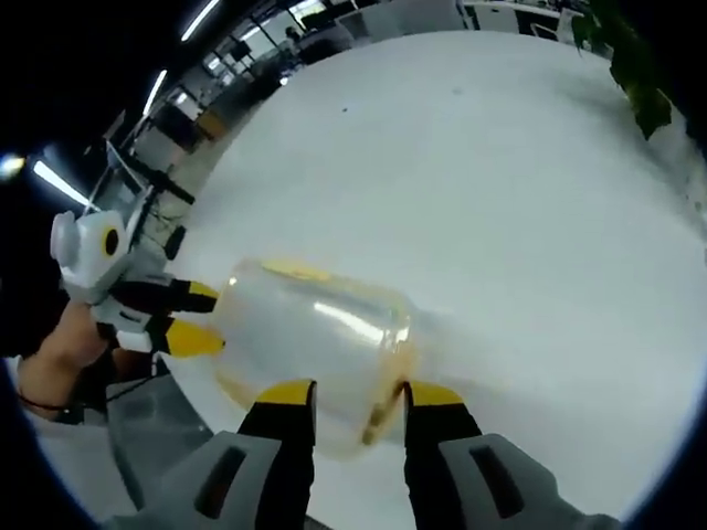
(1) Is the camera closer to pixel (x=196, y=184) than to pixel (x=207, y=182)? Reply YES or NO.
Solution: NO
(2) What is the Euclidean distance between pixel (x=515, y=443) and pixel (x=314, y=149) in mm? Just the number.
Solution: 460
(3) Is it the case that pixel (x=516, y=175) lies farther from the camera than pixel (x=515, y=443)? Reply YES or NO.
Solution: YES
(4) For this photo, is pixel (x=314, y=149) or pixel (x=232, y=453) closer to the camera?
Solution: pixel (x=232, y=453)
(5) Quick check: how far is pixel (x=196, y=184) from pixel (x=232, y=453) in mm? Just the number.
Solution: 3792
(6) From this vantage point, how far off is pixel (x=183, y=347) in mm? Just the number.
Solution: 137
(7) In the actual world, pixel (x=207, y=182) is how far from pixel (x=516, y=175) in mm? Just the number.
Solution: 756
